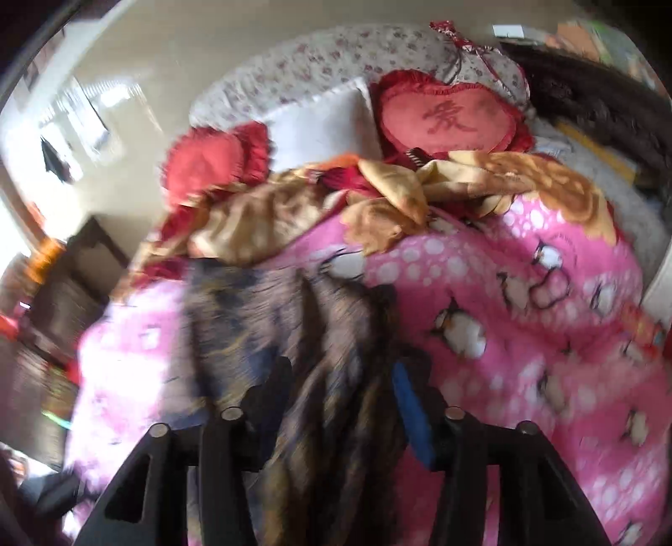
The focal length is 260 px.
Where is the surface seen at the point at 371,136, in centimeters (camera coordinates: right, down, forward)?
(8.4, -40.5, 55.9)

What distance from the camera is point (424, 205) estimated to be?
257 mm

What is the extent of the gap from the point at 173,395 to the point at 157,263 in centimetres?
24.5

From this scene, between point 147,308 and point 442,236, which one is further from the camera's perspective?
point 147,308

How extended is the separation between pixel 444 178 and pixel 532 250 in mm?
152

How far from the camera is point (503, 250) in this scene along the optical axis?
0.277m

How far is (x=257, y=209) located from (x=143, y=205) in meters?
1.385

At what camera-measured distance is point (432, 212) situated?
0.280 meters

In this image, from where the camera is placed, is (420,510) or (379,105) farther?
(379,105)

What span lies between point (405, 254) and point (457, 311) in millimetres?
72

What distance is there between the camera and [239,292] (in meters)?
0.220

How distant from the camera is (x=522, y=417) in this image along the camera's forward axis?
139mm

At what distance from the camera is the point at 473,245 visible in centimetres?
23.9

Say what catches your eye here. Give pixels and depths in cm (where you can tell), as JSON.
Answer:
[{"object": "white pillow", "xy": [324, 122], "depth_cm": 52.4}, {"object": "garment", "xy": [273, 315]}]

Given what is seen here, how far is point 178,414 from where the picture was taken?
0.170m

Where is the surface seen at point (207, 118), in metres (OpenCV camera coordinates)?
(-0.420, -0.575, 0.605)

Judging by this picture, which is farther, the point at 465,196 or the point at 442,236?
the point at 465,196

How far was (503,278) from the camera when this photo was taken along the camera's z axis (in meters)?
0.229
